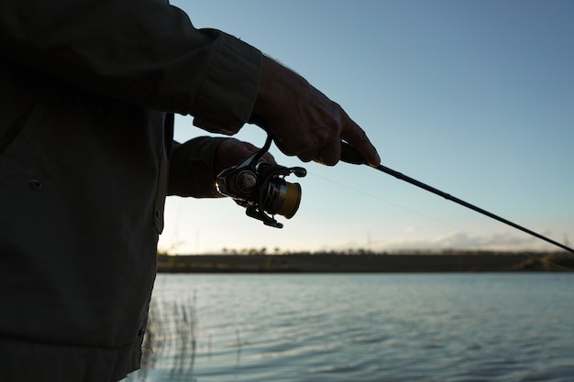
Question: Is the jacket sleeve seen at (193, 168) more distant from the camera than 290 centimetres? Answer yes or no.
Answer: no

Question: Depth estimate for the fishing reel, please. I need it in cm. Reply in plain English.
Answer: The fishing reel is at a depth of 115.8 centimetres.

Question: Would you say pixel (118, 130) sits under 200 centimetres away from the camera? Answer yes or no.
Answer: yes

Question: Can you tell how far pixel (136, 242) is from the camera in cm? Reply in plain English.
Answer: The depth of pixel (136, 242) is 94.4 centimetres.

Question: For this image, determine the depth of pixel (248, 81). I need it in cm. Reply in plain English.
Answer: The z-distance from the camera to pixel (248, 81) is 92.4 centimetres.

